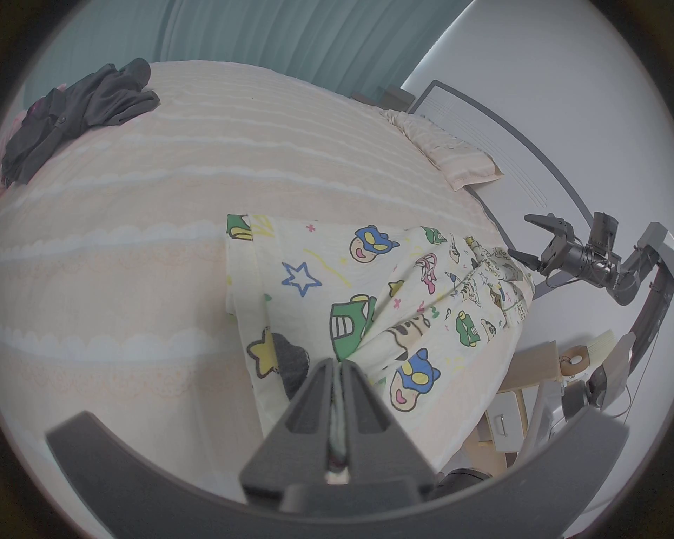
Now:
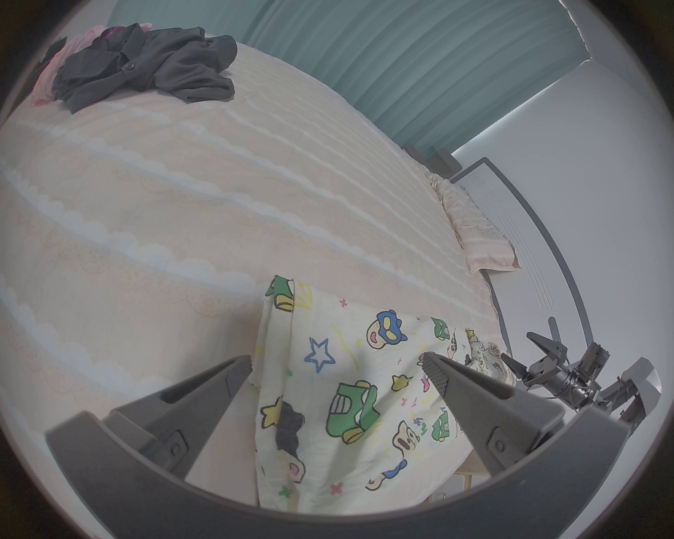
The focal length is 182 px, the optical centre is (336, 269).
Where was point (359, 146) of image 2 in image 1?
[297, 103]
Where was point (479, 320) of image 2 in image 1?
[477, 231]
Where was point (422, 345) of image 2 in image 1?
[417, 252]
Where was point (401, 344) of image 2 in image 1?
[394, 251]
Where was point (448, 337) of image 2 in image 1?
[444, 241]
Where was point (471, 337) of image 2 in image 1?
[471, 243]
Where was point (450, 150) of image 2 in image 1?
[397, 84]
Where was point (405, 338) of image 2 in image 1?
[397, 244]
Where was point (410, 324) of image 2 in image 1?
[398, 234]
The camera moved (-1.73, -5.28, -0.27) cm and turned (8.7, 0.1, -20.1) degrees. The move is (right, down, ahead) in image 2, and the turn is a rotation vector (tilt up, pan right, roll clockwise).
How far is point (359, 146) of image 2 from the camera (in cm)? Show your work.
In image 1: (297, 103)
Lens distortion: too large to triangulate
Depth ≈ 43.0 cm
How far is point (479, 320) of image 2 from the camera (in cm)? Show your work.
In image 1: (477, 231)
Lens distortion: too large to triangulate
Depth ≈ 46.3 cm
